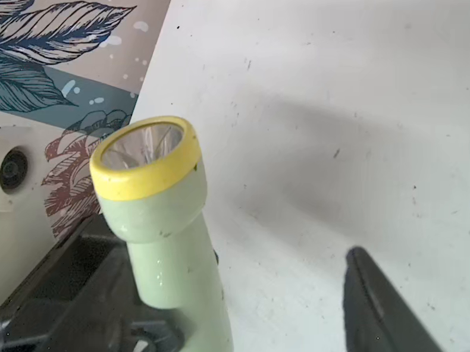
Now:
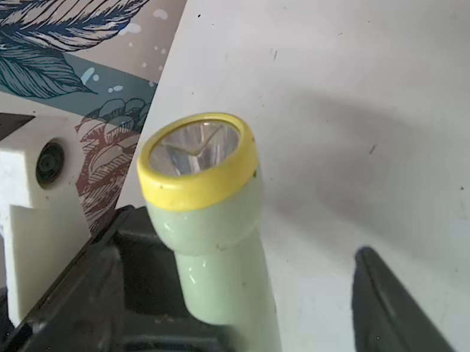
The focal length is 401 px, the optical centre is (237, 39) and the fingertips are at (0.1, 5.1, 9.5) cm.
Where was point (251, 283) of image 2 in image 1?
[197, 269]
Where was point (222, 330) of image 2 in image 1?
[170, 313]
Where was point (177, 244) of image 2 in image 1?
[126, 233]
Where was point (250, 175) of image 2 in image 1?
[191, 168]
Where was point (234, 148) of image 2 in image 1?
[177, 144]
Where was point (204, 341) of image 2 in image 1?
[153, 324]
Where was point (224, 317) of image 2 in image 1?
[171, 301]
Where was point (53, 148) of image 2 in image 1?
[16, 156]
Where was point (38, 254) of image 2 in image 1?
[2, 256]
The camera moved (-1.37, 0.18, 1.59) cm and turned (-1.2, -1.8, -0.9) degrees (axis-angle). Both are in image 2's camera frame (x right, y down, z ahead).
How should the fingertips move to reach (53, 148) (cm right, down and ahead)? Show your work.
Same point in image 1: (16, 156)
Lens distortion: small, but non-square pixels can throw off triangulation
Depth by eye ≈ 18.6 cm
Right of the camera ≈ -8.5 cm
Down from the camera ≈ 4.7 cm
From the fingertips = (right, down, depth) − fingertips = (-8.5, 4.7, 18.6) − (0.1, 5.1, 9.5) = (-8.6, -0.4, 9.1) cm
Between the fingers? no
